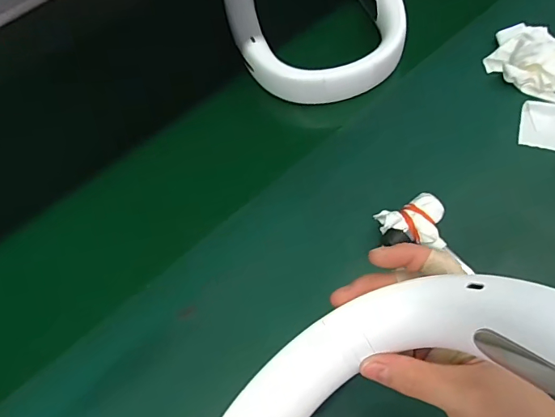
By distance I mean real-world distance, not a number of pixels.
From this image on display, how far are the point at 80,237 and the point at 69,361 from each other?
0.355ft

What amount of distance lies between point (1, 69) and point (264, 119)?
44.0 centimetres

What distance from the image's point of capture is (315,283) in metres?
0.422

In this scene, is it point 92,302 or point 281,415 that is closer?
point 281,415

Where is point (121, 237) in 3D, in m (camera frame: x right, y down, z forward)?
(-0.142, 0.028, 0.450)

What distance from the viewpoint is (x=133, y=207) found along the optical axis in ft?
1.509

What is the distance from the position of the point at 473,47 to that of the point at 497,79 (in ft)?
0.170

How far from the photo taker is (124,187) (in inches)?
18.29

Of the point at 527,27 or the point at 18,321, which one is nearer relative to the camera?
the point at 18,321

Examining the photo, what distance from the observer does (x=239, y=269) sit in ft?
1.462

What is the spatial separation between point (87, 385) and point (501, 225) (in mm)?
390

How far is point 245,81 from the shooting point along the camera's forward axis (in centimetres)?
50.3

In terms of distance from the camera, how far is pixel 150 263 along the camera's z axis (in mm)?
445

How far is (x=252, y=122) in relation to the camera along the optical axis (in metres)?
0.481

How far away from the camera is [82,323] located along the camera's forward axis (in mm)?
421

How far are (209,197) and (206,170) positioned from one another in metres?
0.029

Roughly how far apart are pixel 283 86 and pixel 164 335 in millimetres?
267

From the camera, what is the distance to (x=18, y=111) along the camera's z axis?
724 millimetres

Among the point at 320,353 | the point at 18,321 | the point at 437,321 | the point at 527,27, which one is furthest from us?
the point at 527,27

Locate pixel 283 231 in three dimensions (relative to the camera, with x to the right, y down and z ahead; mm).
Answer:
(9, 22, 445)

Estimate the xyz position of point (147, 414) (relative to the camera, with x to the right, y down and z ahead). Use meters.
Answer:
(-0.107, 0.175, 0.400)

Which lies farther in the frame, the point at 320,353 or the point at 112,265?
the point at 112,265

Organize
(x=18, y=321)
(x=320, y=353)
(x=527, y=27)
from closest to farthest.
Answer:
(x=320, y=353) → (x=18, y=321) → (x=527, y=27)
